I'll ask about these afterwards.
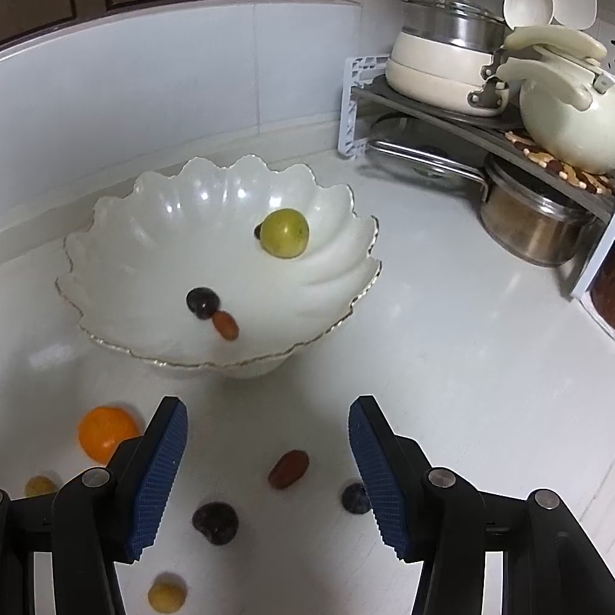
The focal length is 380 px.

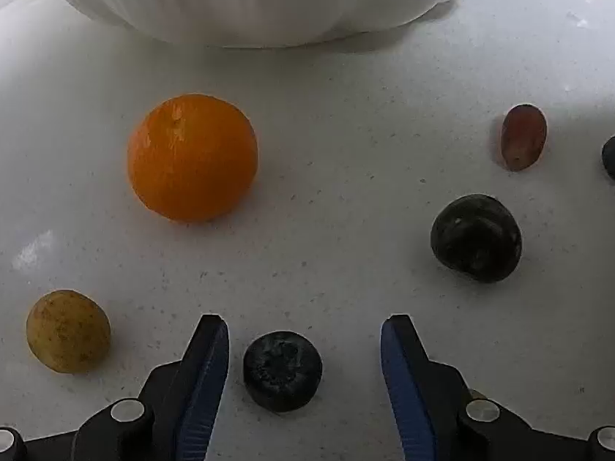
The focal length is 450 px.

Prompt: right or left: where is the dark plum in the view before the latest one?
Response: left

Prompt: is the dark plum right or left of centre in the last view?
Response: right

